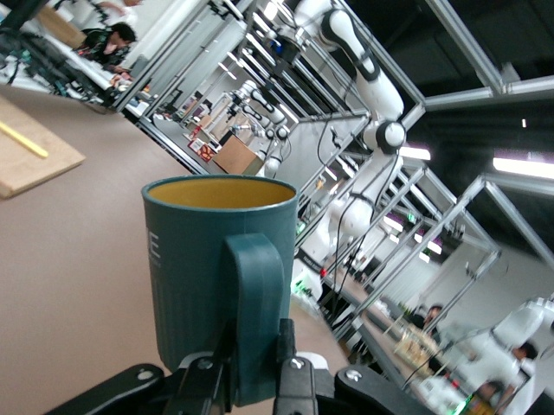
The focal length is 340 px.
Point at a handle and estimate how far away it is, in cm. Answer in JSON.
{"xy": [251, 259], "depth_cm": 12.3}
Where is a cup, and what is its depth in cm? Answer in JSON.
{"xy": [220, 231], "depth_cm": 13.0}
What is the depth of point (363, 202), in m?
1.160
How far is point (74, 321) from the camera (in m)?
0.366
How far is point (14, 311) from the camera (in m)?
0.322
